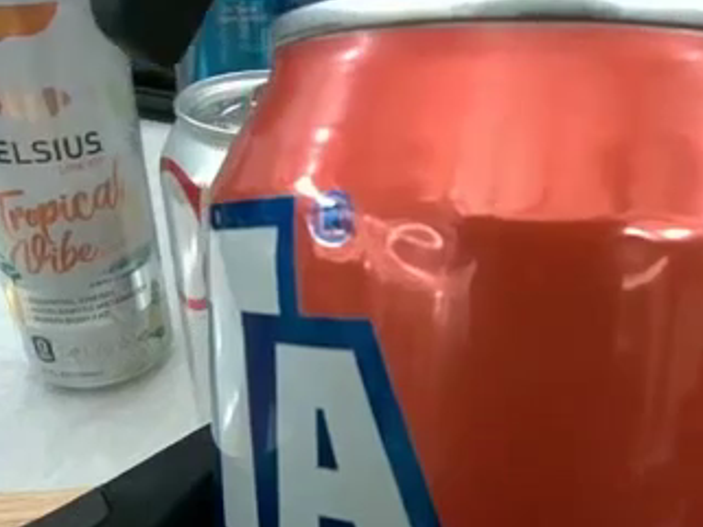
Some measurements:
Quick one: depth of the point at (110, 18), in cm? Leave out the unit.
7.9
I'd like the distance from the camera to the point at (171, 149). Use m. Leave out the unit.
0.190
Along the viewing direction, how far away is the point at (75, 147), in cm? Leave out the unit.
23.3
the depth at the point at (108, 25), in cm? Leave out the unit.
7.9
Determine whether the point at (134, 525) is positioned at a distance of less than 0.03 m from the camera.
No
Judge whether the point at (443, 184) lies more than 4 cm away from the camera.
Yes
